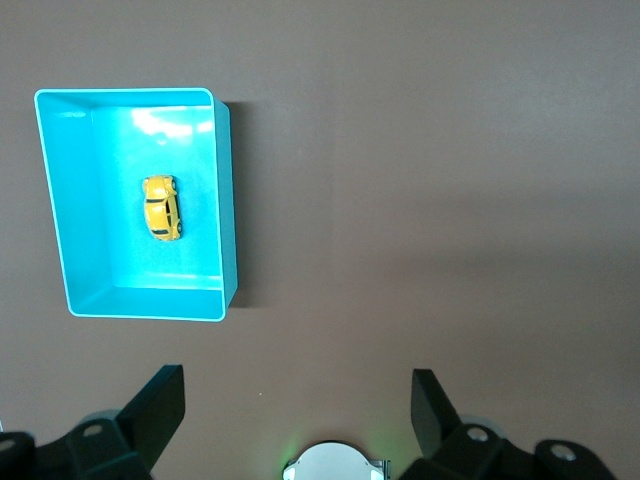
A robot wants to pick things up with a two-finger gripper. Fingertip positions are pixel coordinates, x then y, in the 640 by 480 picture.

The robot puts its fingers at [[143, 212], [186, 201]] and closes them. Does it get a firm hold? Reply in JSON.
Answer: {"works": true}

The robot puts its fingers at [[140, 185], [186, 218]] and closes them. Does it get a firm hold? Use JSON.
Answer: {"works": true}

